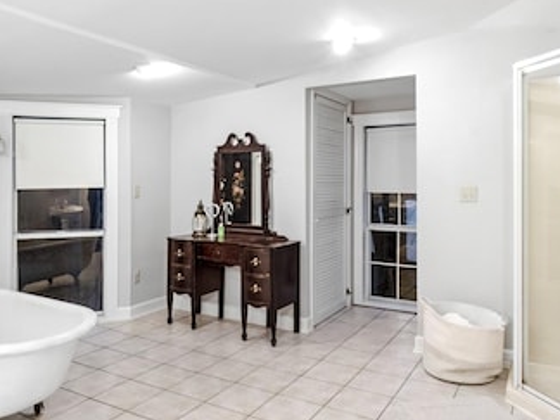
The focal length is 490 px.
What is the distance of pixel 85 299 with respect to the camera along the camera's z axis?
468 centimetres

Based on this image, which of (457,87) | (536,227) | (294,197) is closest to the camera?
(536,227)

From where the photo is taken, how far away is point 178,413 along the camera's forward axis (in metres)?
2.81

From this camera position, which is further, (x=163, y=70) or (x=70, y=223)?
(x=70, y=223)

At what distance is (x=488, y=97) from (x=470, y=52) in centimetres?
35

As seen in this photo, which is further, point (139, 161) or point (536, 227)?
point (139, 161)

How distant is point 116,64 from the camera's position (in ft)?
11.2

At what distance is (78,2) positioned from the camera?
91.1 inches

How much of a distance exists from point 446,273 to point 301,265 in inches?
47.7

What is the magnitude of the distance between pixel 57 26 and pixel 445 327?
9.54ft

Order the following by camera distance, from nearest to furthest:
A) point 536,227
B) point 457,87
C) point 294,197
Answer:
point 536,227
point 457,87
point 294,197

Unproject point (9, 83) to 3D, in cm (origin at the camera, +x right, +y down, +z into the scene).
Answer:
(-215, -101, 382)

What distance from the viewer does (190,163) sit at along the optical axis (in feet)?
16.2

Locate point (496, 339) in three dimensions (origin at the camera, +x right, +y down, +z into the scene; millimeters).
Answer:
(1361, 806, 3159)

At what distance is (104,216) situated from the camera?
15.1 ft

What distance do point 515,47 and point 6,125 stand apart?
13.7 ft

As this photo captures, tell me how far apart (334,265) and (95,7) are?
10.4ft

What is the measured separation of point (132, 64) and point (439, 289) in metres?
2.78

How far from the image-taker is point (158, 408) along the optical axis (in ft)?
9.43

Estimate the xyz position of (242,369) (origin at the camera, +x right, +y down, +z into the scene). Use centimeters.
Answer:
(-26, 109, 346)

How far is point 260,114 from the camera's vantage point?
4.42 m

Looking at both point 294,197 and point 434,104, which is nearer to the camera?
point 434,104

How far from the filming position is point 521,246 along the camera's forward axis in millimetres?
2930
